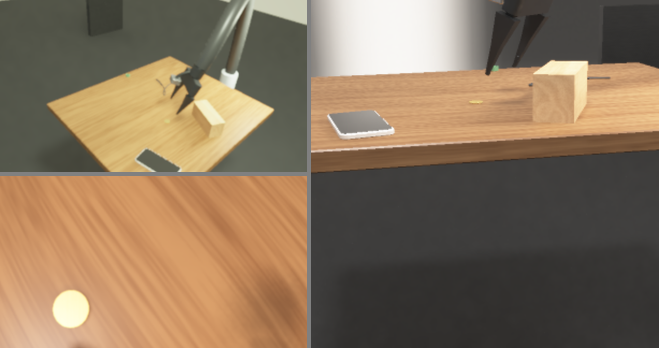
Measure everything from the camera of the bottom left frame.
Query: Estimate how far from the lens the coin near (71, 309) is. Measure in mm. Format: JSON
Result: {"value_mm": 158}
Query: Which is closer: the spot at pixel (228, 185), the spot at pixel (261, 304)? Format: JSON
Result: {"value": "spot at pixel (261, 304)"}
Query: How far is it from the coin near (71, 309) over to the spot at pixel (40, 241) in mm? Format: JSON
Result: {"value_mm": 55}
